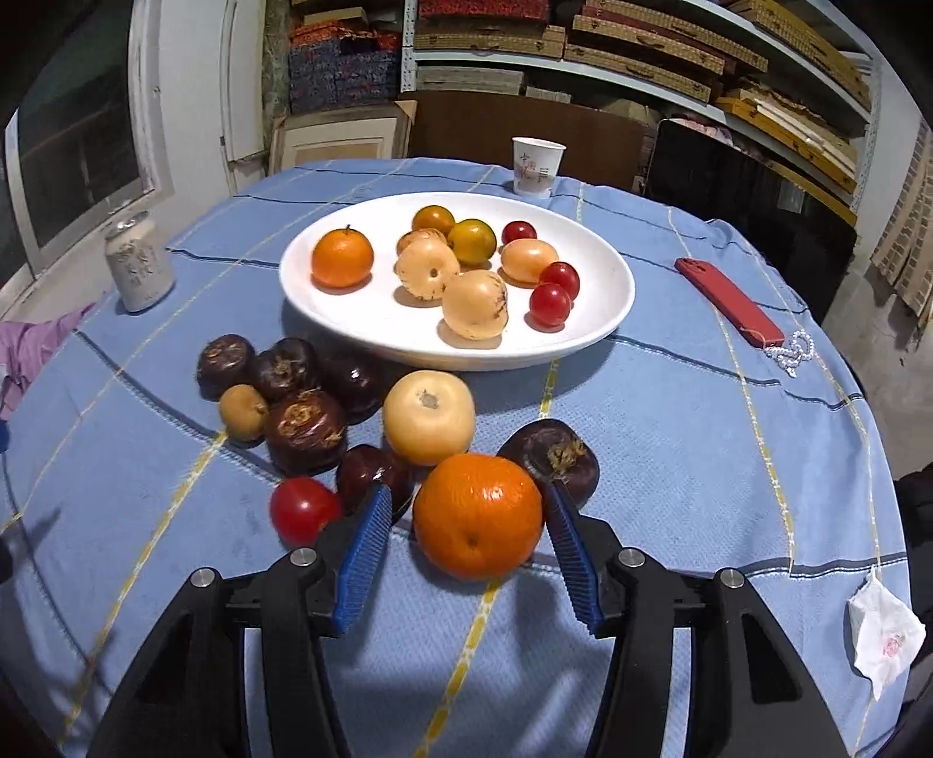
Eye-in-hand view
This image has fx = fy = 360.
**Question:** If the items were numbered upward starting from the bottom of the picture, which of the orange at <477, 511> or the red phone at <733, 304> gets the larger number?
**Answer:** the red phone

**Question:** If the two objects were slid sideways until they lined up along the camera's line of sight, which would be blocked from view, the pale round fruit at <429, 411> or the red phone at <733, 304>?
**Answer:** the red phone

**Question:** If the arm drove the camera straight at either of the pale round fruit at <429, 411> or the red phone at <733, 304> at the same speed, which would leave less time to stop before impact?
**Answer:** the pale round fruit

**Question:** In image terms, which way, left or right, should the gripper shift to go from the red phone at <733, 304> over to the orange at <477, 511>?
**Answer:** left

**Question:** To bring the red phone at <733, 304> into the middle of the view after focusing on the pale round fruit at <429, 411>, should I tell the operator to pan right or left?
**Answer:** right

